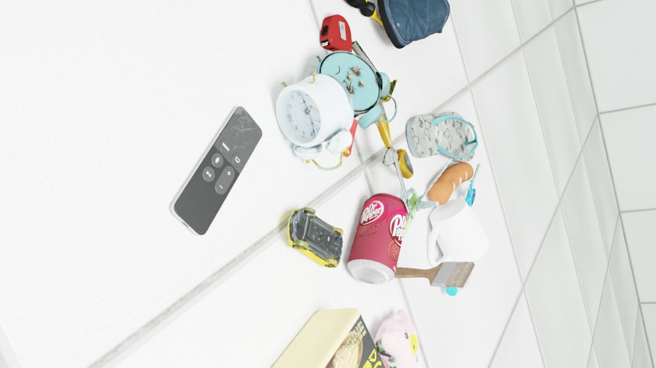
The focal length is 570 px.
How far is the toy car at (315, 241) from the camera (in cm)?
67.4
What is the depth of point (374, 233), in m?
0.734
